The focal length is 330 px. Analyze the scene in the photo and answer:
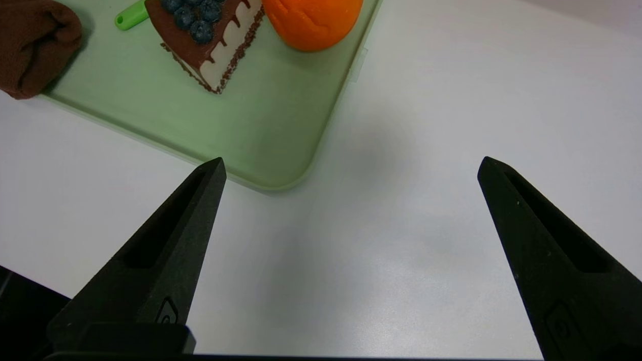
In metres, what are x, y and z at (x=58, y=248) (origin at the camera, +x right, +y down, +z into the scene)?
(-0.218, 0.056, 0.271)

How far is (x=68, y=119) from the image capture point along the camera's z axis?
11.10 inches

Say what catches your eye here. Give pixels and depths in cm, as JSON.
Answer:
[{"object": "tray", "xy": [258, 139], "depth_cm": 27.0}, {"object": "chocolate cake wedge", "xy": [208, 32], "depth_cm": 22.9}, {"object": "orange", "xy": [312, 20], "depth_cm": 21.9}]

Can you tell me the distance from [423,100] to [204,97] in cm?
18.1

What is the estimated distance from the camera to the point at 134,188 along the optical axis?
27.3cm

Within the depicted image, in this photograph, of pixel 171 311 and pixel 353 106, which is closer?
pixel 171 311

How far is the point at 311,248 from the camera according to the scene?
26.0 cm

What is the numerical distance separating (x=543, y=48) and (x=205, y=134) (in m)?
0.286

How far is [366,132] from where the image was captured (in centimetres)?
26.7

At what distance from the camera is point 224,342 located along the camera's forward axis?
0.839 ft

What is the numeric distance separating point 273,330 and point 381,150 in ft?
0.540

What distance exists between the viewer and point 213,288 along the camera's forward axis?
0.261m

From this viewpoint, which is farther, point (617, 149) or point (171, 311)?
point (617, 149)

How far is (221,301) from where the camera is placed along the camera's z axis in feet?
0.850

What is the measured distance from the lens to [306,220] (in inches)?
10.32

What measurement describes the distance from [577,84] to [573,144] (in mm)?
50

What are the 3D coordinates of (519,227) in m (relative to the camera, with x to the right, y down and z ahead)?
(0.053, 0.012, 0.087)

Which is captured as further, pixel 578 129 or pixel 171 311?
pixel 578 129
